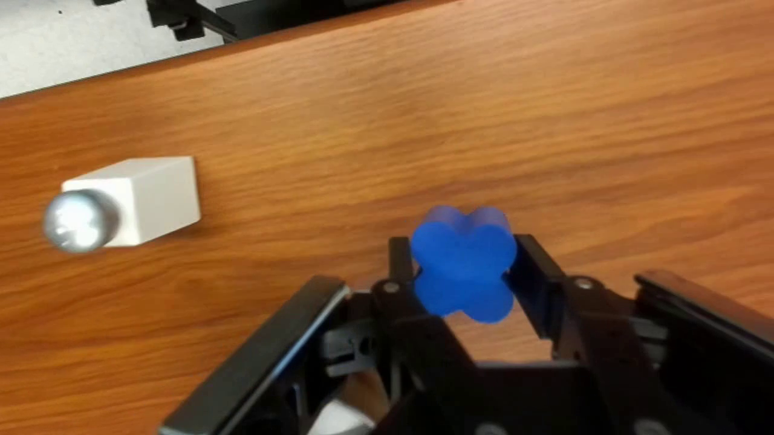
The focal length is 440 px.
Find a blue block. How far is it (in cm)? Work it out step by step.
Position in the image: (465, 260)
Opposite edges: (462, 311), (464, 214)
Size in pixels = √((464 − 462)² + (311 − 214)²) = 97 px
True size ≈ 4.0 cm
Distance = focal length × true size / size in pixels = 440 × 4.0 / 97 = 18.1 cm
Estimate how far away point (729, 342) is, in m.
0.101
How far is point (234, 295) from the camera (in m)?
0.267
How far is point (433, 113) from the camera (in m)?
0.242
